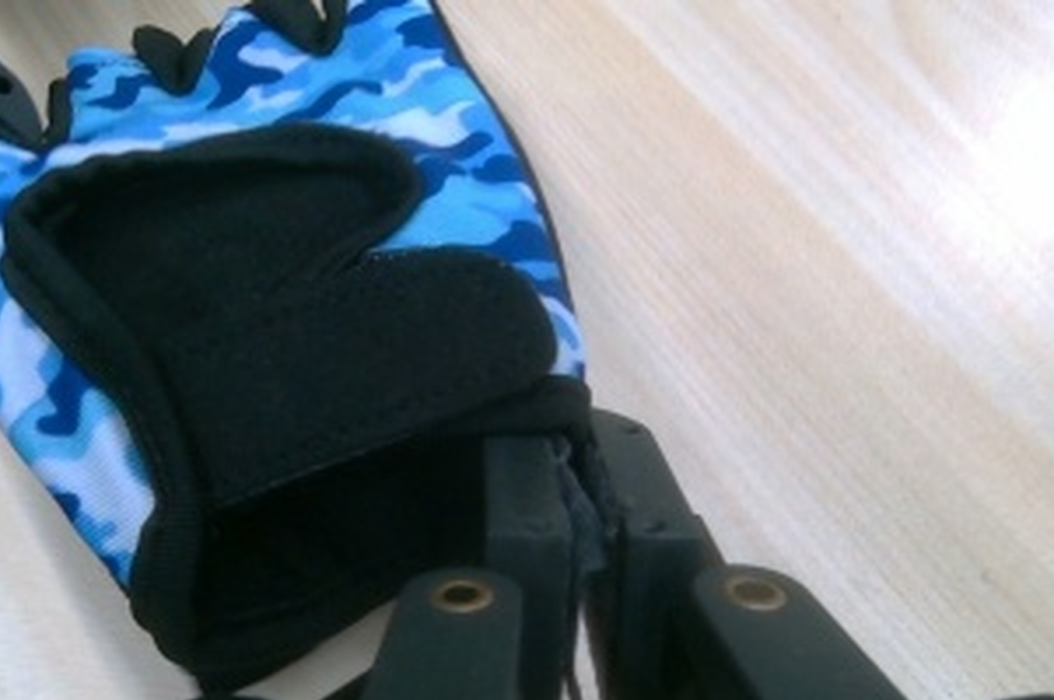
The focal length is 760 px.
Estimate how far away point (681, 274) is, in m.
0.157
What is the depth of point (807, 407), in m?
0.147
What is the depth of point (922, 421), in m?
0.147
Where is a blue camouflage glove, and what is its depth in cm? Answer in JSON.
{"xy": [257, 302], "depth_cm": 8.8}
